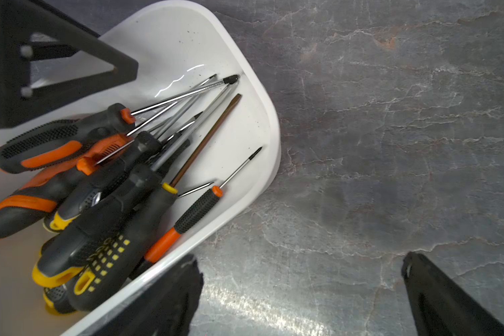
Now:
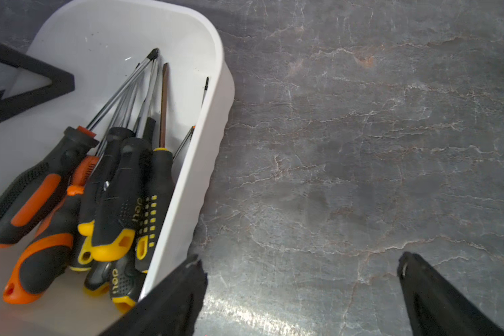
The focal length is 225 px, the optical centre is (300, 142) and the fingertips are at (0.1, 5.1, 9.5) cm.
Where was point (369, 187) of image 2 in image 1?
[392, 183]
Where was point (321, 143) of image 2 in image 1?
[337, 134]
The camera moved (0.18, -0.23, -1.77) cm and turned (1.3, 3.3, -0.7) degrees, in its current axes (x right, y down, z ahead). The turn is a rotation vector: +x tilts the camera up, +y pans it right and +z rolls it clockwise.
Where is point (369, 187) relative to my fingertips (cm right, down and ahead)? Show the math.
In image 1: (392, 183)
Lens distortion: small
Without the rotation = (392, 183) rotated by (-1.3, -3.3, 0.7) degrees = (377, 188)
Parallax in x = 377 - 369 = 8 px, too small to triangulate
Depth by eye ≈ 21.2 cm
Right of the camera ≈ 6.6 cm
Down from the camera ≈ 4.0 cm
From the fingertips = (right, down, depth) - fingertips = (6.6, 4.0, 21.2) - (0.1, 5.1, 9.5) = (6.5, -1.1, 11.7) cm
Between the fingers? no
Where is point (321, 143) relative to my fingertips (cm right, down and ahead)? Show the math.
In image 1: (337, 134)
Lens distortion: small
Without the rotation = (337, 134) rotated by (-1.3, -3.3, 0.7) degrees = (324, 140)
Parallax in x = 324 - 321 = 3 px, too small to triangulate
Depth by eye ≈ 22.2 cm
Right of the camera = (x - centre x) × depth / focal length = (321 - 300) × 22.2 / 225 = 2.1 cm
Down from the camera = (y - centre y) × depth / focal length = (143 - 142) × 22.2 / 225 = 0.1 cm
From the fingertips = (right, down, depth) - fingertips = (2.1, 0.1, 22.2) - (0.1, 5.1, 9.5) = (2.0, -5.0, 12.7) cm
Between the fingers? no
